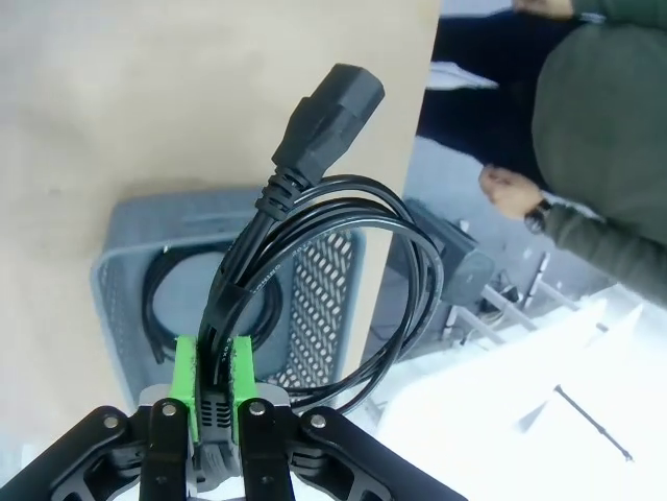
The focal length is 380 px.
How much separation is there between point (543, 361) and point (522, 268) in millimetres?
1291

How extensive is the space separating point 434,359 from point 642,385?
5.079 feet

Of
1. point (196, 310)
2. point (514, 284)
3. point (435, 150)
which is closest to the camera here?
point (196, 310)

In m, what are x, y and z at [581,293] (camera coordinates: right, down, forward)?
(2.276, 0.333, 2.945)

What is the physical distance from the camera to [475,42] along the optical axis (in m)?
0.622

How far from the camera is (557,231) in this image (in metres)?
0.536

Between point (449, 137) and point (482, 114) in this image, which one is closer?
point (482, 114)

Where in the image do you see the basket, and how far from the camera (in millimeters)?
[125,282], 364 millimeters

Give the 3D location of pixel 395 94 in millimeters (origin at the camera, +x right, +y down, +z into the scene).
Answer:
(72, -188, 406)

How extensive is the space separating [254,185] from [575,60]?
1.558 ft

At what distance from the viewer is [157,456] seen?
7.3 cm

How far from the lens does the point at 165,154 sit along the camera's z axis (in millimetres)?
328

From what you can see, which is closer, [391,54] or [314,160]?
[314,160]

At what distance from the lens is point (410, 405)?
2.550 ft

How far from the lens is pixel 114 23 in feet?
0.802

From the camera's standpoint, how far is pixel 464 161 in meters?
1.590

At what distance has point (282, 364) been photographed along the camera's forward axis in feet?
1.747

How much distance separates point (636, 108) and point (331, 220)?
1.532 ft

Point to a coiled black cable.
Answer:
(328,115)
